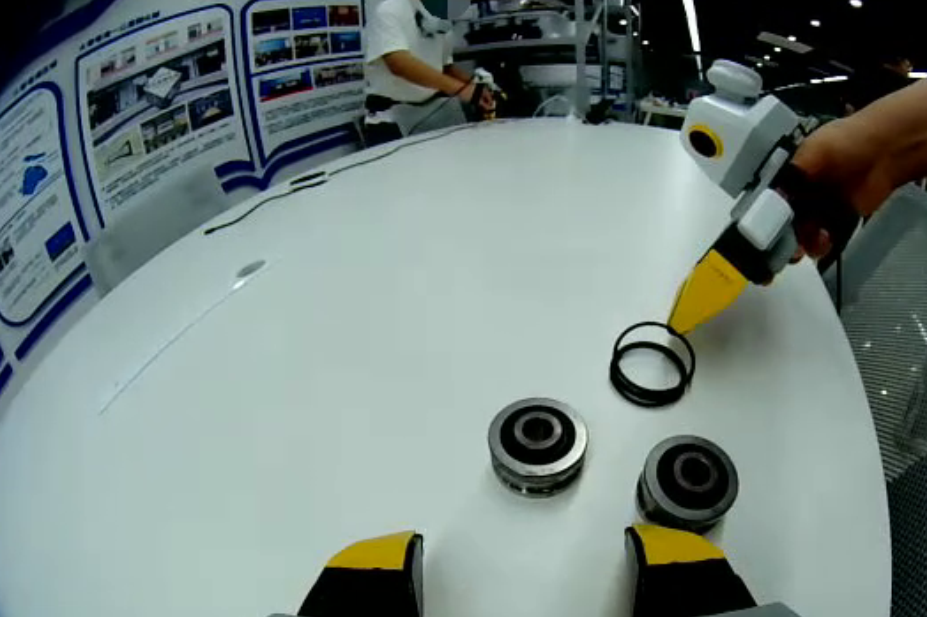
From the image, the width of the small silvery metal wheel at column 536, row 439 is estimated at 3.9 cm.
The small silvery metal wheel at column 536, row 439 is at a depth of 15.4 cm.
